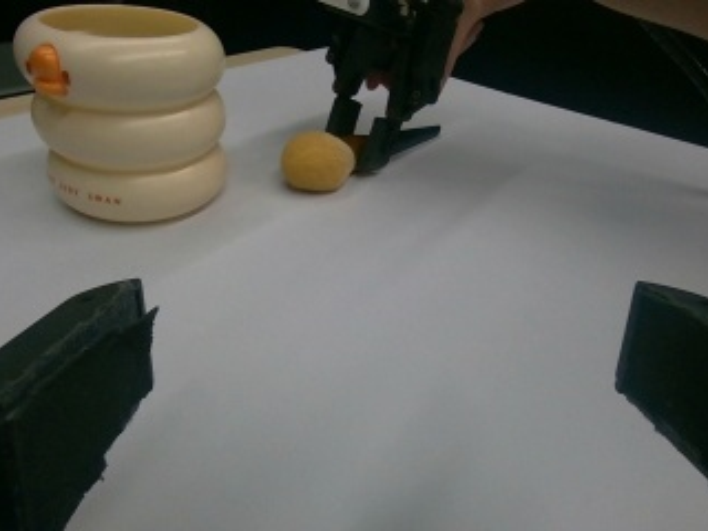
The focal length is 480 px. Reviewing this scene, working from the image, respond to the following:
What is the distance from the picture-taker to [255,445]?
0.579ft

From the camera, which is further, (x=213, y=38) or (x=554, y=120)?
(x=554, y=120)

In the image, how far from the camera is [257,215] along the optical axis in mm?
299

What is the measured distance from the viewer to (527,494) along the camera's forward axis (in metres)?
0.178

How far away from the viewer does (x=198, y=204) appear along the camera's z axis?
11.21 inches

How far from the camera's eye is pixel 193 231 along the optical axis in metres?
0.277

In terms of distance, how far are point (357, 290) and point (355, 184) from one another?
118mm

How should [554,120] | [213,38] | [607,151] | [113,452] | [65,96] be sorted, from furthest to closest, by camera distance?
[554,120], [607,151], [213,38], [65,96], [113,452]

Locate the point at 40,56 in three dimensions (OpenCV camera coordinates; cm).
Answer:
(-14.3, -9.5, 21.3)

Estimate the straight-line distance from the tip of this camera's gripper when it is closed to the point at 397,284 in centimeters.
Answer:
15.3

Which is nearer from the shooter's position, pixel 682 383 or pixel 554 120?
pixel 682 383

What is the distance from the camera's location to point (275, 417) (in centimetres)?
18.8

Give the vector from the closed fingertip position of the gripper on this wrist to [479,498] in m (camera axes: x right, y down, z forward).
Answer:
(0.038, 0.076, 0.059)

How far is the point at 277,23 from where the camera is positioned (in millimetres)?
1453

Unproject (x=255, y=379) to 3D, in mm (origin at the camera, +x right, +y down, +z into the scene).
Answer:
(-41, 48, 200)

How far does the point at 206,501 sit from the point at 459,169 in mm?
315

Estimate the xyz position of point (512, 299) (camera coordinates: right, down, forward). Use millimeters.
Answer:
(87, 19, 268)

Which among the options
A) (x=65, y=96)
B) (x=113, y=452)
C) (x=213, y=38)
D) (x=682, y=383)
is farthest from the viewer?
(x=213, y=38)

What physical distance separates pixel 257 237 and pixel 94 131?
0.328ft

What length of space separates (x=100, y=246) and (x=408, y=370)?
0.175 metres

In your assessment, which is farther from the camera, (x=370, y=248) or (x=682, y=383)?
(x=370, y=248)

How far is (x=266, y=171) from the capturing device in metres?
0.346

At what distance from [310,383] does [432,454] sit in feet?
0.185

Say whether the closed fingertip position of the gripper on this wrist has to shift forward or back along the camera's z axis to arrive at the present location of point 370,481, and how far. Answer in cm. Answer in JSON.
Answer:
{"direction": "forward", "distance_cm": 5.9}

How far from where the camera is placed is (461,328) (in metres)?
0.244

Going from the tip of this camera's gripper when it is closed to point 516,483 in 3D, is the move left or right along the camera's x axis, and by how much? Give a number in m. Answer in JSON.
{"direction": "right", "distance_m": 0.054}

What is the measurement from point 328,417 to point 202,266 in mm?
111
